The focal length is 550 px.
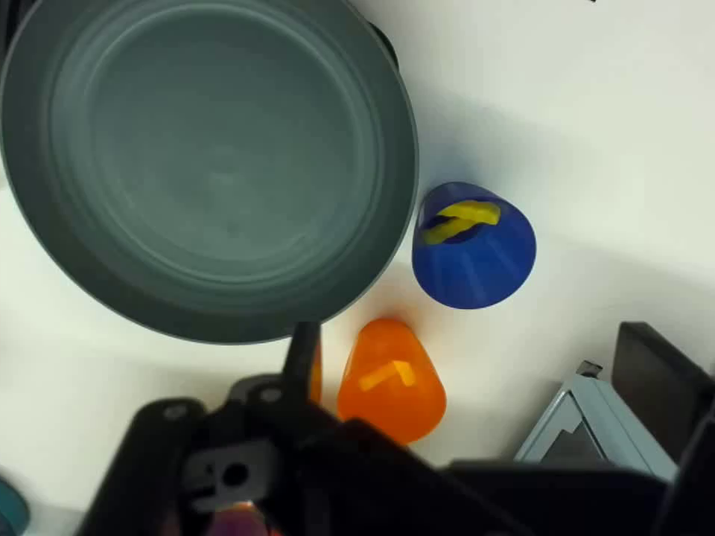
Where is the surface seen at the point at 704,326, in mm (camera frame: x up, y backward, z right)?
(-48, -450, 287)

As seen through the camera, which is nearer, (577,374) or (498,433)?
(577,374)

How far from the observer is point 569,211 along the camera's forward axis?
407 mm

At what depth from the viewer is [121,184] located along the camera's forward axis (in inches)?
14.81

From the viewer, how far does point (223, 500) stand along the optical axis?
116 mm

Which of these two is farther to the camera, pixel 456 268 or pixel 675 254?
pixel 675 254

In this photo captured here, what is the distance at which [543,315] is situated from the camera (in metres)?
0.445

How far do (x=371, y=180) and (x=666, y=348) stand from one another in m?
0.253

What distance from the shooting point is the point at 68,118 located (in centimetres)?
35.4

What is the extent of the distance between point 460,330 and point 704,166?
0.214 meters

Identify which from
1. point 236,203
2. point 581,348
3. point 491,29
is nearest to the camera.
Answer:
point 491,29

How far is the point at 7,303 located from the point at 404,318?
31.7cm

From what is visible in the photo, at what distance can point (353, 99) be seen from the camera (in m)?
0.350

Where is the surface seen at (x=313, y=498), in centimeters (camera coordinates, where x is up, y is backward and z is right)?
(-4.1, -9.7, -0.8)

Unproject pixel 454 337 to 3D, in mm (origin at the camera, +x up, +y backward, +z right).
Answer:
(-58, -454, 81)

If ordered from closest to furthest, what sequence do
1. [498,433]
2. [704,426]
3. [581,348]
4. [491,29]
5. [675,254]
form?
1. [704,426]
2. [491,29]
3. [675,254]
4. [581,348]
5. [498,433]

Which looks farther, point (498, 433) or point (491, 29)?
point (498, 433)

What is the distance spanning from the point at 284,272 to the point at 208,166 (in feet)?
0.298

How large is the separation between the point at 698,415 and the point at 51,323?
0.459 meters

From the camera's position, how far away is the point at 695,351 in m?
0.461

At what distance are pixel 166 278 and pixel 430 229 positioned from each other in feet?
0.633

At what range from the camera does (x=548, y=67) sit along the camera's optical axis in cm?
36.3

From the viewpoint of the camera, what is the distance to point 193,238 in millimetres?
394
